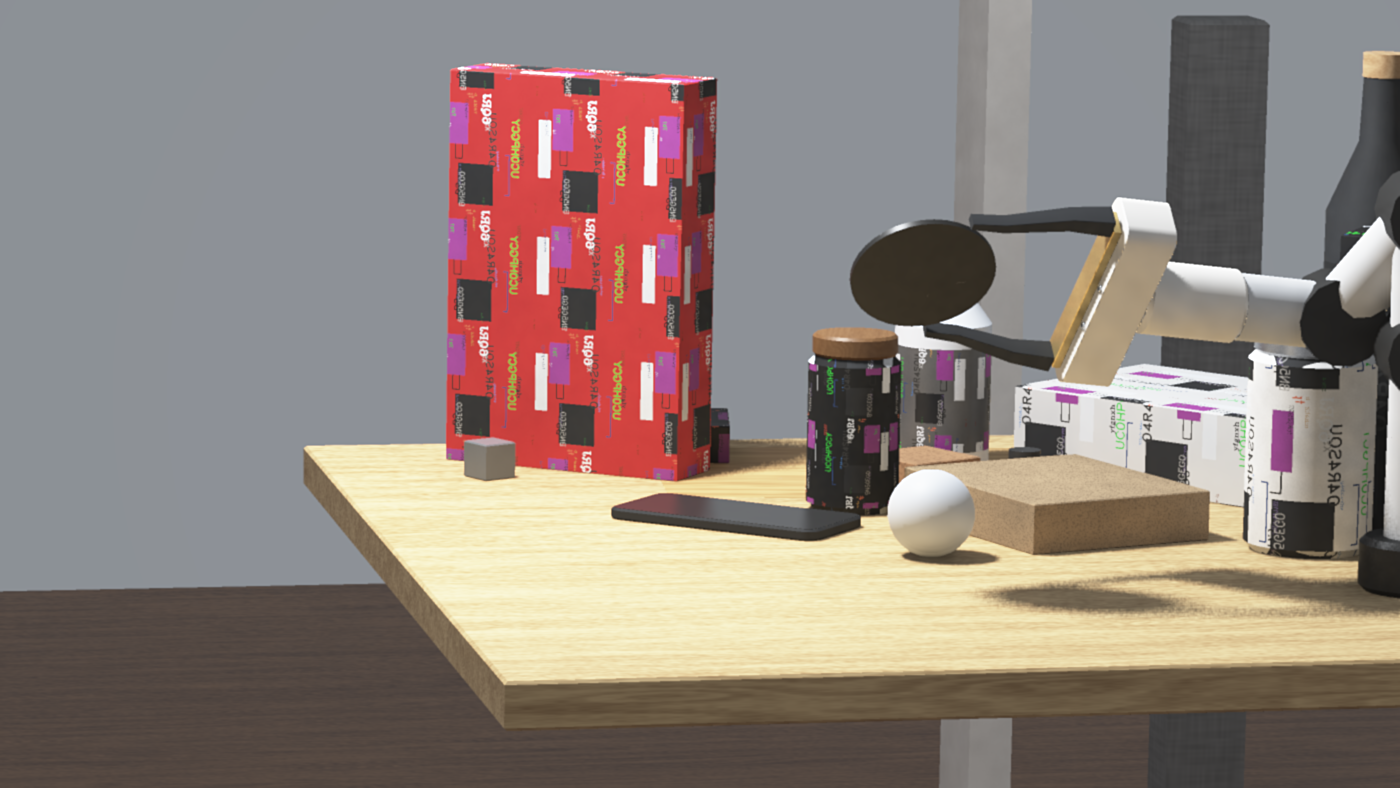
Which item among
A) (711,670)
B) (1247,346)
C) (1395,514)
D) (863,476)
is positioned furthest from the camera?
(1247,346)

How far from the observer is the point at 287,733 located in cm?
732.9

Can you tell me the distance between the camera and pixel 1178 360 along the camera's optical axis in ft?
16.976

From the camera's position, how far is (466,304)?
154.69 inches

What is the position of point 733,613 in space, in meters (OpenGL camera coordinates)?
(0.021, -0.136, -3.400)

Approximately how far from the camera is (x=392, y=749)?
7243 millimetres

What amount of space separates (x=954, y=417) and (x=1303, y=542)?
0.384 metres

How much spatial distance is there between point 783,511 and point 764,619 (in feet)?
1.119

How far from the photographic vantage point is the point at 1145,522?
3.658m

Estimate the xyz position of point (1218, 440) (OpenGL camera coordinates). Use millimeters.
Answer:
(360, -32, -3822)

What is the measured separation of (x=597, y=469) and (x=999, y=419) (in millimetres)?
1516

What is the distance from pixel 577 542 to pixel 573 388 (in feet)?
0.940

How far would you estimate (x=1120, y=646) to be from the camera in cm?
331.9

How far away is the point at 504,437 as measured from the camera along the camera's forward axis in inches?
154.73

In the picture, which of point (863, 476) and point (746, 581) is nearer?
point (746, 581)

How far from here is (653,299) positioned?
3.865 metres

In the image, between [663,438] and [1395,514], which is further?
[663,438]
